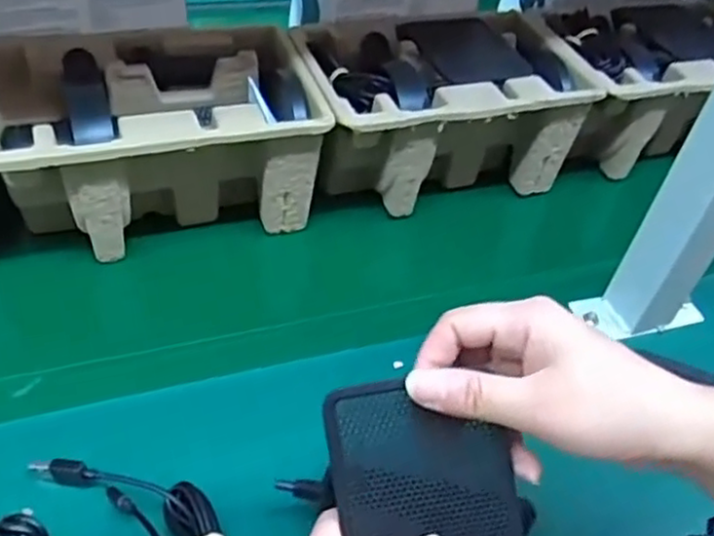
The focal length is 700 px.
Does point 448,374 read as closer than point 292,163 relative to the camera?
Yes

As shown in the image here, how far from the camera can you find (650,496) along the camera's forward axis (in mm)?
416

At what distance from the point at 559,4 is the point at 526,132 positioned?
0.635ft

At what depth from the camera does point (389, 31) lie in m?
0.597

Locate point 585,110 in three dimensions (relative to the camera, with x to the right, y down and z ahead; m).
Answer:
(0.185, -0.127, 0.561)

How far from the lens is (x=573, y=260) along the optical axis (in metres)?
0.705

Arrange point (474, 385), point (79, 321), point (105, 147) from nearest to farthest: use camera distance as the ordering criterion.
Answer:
point (474, 385) → point (105, 147) → point (79, 321)

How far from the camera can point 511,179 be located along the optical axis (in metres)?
0.620

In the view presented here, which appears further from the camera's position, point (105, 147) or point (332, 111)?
point (332, 111)

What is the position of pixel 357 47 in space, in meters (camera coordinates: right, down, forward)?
(0.001, -0.180, 0.572)

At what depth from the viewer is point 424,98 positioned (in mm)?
535

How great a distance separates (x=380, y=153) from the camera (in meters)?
0.540

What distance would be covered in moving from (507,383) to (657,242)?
227 mm

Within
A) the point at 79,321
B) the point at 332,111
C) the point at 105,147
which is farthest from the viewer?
the point at 79,321

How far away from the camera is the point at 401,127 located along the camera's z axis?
502mm

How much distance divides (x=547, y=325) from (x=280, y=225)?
0.964ft

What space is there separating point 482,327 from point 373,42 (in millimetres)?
348

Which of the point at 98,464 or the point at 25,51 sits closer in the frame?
the point at 98,464

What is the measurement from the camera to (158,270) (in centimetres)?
56.8

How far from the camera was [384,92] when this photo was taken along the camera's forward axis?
1.686 feet

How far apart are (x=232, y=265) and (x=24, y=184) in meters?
0.178

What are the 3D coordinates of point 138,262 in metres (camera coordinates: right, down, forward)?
(-0.173, -0.004, 0.559)

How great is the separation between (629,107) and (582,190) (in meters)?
0.103
